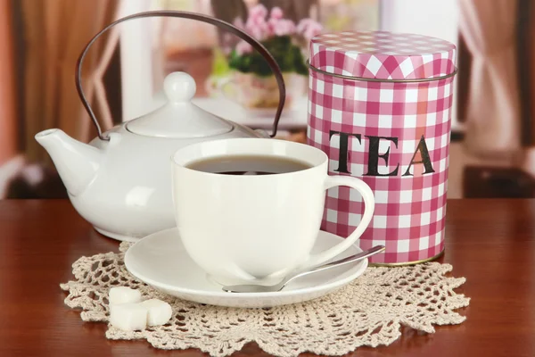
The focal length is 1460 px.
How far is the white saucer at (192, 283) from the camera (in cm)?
95.0
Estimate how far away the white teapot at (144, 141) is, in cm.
104.9
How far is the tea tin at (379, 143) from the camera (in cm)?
99.7
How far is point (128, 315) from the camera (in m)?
0.907
